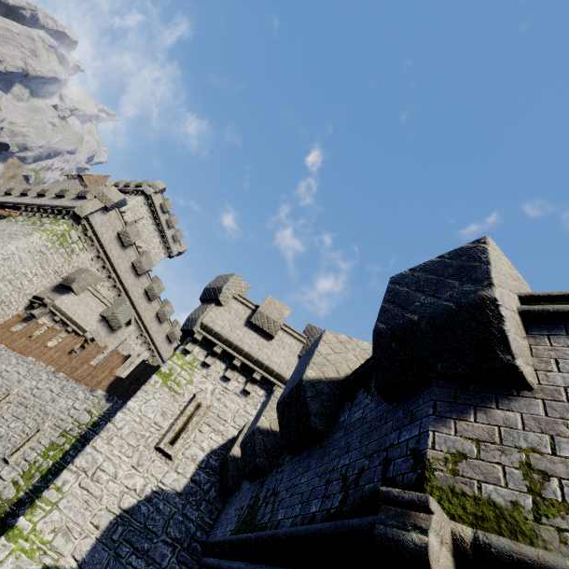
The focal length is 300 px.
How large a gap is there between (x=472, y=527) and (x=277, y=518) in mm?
3473

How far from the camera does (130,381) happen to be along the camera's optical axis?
13.9m

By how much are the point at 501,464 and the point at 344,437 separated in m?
2.11

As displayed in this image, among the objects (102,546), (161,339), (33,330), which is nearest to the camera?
(102,546)

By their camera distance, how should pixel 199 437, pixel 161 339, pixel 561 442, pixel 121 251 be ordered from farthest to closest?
pixel 161 339, pixel 121 251, pixel 199 437, pixel 561 442

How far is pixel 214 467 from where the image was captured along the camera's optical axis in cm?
1020

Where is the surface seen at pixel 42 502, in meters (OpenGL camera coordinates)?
(-6.77, -6.08, -8.25)

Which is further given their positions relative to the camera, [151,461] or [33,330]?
[33,330]

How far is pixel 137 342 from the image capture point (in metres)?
29.3

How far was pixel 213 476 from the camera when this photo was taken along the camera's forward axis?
395 inches

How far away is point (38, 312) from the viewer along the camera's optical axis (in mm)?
19160

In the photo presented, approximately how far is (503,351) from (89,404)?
15.7m

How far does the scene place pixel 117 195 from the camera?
24.4m

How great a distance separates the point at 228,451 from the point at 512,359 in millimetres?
9600

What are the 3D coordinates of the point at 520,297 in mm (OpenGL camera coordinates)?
(2587, -141, -3331)

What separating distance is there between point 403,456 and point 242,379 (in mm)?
10647

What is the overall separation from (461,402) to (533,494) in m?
0.73

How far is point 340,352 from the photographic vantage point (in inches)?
222

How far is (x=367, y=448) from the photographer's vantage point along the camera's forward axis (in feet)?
10.6

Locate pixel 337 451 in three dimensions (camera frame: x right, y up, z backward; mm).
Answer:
(677, -2175, -3895)

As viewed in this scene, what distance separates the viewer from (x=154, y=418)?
10.5 meters

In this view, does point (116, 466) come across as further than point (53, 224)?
No

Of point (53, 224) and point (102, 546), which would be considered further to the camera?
point (53, 224)
